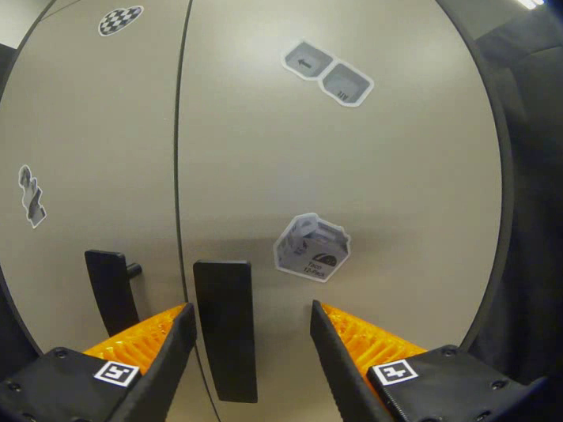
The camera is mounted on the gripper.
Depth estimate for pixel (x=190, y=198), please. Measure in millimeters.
156 mm
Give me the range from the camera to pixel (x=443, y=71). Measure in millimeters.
148 mm
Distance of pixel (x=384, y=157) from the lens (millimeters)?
156 mm
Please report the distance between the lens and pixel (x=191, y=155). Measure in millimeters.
153 mm
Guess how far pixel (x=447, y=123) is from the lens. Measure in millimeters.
153 mm
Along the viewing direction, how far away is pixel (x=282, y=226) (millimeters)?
159 mm
